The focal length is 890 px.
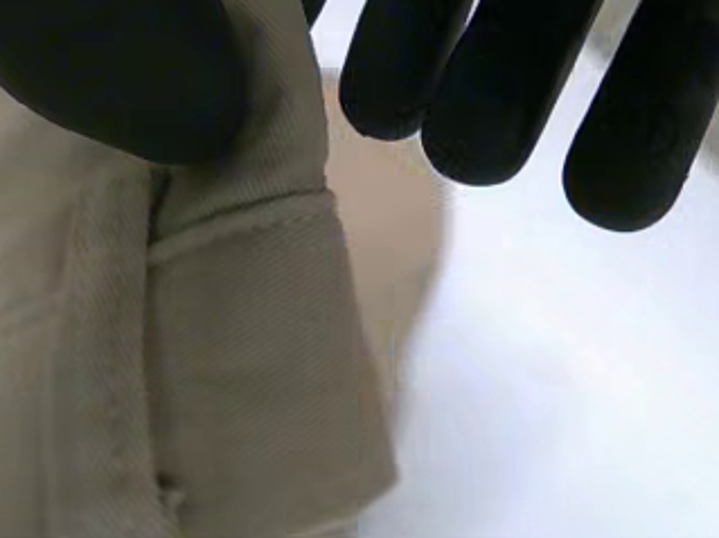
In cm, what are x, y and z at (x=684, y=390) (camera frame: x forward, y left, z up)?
(52.7, -19.0, -7.1)

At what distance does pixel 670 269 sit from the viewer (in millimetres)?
590

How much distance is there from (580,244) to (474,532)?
8.64 inches

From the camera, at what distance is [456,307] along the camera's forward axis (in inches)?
19.81

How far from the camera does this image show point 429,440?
44.7cm

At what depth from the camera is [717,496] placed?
48.7 centimetres

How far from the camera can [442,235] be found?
1.737 feet

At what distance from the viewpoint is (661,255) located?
1.954 ft

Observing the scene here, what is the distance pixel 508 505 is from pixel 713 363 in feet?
0.625

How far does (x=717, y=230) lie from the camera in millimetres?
637

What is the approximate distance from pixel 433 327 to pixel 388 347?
0.105ft

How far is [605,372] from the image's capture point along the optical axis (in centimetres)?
51.3

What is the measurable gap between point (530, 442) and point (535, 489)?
26 mm

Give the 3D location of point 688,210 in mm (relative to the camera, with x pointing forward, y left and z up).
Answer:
(639, -237, 43)

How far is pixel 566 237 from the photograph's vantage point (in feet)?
1.876

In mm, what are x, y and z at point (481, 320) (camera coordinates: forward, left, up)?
(504, -68, -29)

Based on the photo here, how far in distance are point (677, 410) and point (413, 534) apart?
190 mm
